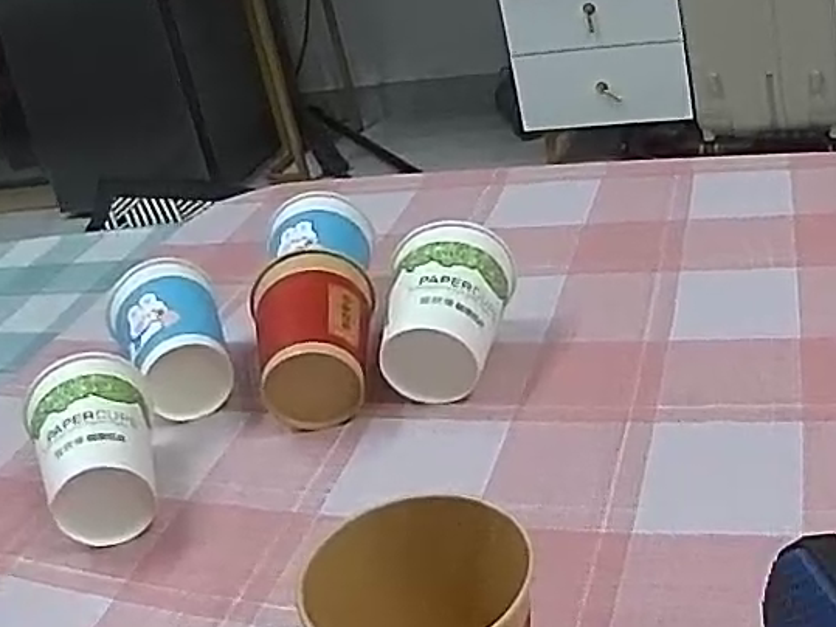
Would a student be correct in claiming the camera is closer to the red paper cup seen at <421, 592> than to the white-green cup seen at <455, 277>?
yes

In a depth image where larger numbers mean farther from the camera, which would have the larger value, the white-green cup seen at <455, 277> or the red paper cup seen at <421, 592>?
the white-green cup

